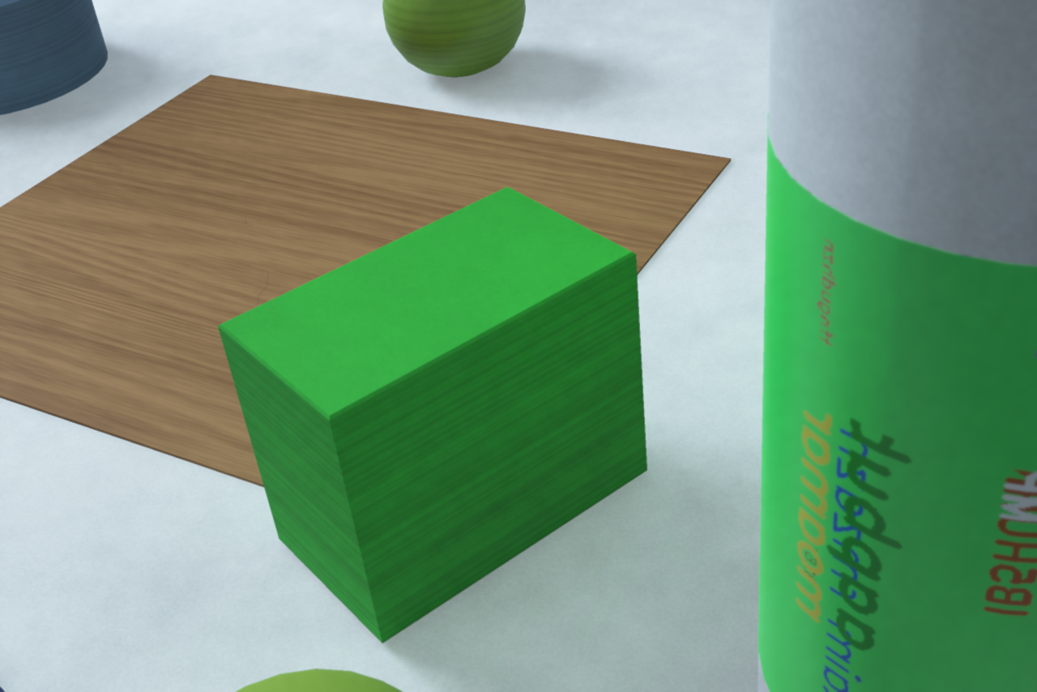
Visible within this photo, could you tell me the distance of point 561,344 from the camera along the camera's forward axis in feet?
0.996

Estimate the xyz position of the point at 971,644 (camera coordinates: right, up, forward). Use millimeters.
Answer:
(67, -44, 188)

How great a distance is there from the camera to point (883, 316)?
0.165 m

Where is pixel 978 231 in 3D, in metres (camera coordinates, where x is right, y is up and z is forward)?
(0.054, 0.013, 0.150)

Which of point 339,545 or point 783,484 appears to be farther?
point 339,545

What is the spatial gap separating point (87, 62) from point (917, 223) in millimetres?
534

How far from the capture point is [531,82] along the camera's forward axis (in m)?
0.562

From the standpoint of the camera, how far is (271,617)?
320 mm

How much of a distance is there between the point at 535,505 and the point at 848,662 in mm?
127

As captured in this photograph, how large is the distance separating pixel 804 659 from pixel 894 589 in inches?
1.30

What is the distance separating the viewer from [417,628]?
313 mm

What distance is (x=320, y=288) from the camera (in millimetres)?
308

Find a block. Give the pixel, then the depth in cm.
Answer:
(443, 402), 28.6 cm

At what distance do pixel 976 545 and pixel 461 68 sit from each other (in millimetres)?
413

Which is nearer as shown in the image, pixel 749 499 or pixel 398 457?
pixel 398 457

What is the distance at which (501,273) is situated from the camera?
12.01 inches

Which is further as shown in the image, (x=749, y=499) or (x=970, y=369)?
(x=749, y=499)

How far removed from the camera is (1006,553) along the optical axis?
0.176 metres
